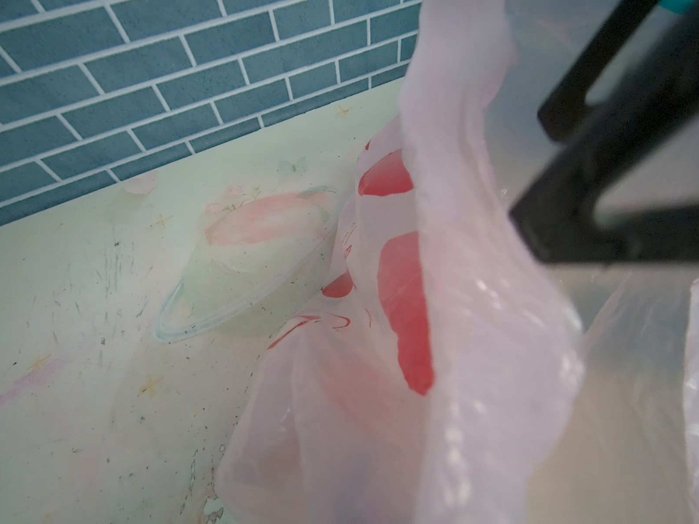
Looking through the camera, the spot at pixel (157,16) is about 40.1cm away.
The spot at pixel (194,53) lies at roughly 44.1cm from the camera.
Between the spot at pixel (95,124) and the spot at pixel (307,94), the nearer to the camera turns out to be the spot at pixel (95,124).
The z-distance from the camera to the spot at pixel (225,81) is 47.9cm.
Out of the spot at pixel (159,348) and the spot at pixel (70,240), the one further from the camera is the spot at pixel (70,240).
